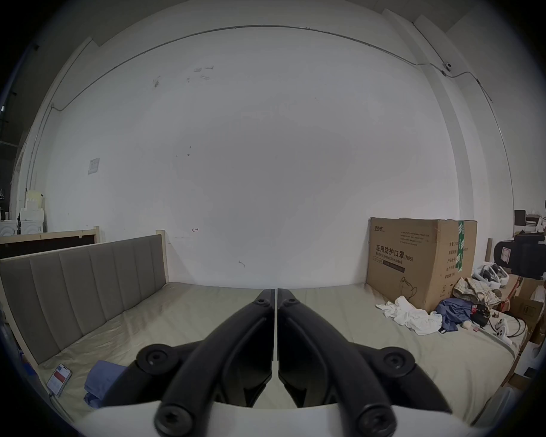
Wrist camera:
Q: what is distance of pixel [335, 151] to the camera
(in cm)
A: around 111.6 cm
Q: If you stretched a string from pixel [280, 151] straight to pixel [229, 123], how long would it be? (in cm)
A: around 44.7 cm
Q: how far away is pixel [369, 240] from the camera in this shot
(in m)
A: around 1.131 m
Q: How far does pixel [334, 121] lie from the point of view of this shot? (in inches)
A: around 43.8 in
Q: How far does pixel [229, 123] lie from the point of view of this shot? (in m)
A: around 1.105 m
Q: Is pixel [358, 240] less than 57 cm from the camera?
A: no
